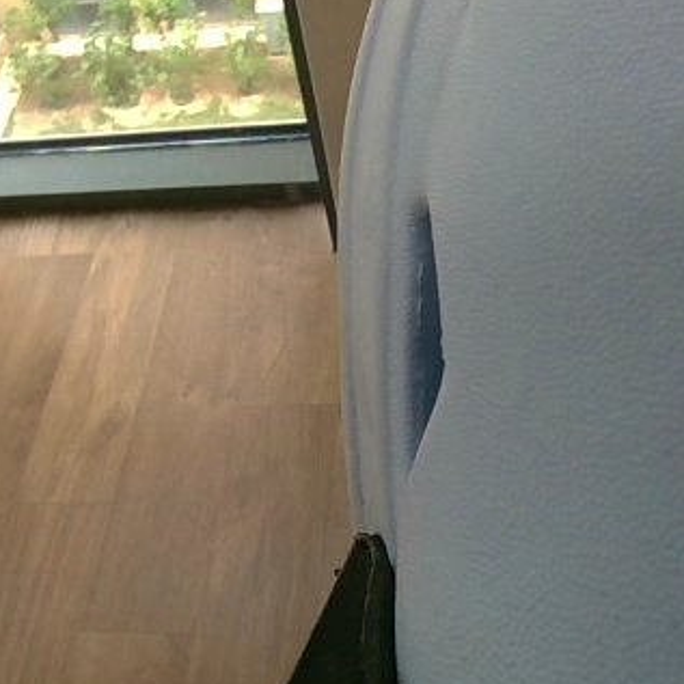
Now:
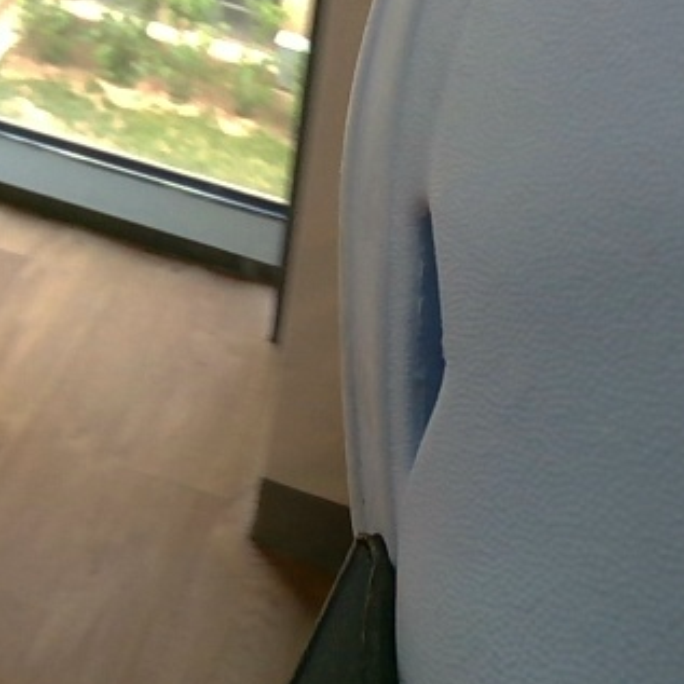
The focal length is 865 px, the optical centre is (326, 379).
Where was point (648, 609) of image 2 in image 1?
moved
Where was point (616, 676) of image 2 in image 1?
moved
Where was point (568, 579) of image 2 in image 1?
moved
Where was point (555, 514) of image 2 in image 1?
moved
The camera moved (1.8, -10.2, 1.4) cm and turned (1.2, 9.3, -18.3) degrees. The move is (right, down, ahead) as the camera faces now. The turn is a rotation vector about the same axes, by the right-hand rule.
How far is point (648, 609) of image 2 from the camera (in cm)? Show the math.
Same point in image 1: it moved, so can't triangulate
Depth ≈ 6.3 cm
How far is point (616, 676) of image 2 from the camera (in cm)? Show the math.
Same point in image 1: it moved, so can't triangulate
Depth ≈ 6.3 cm
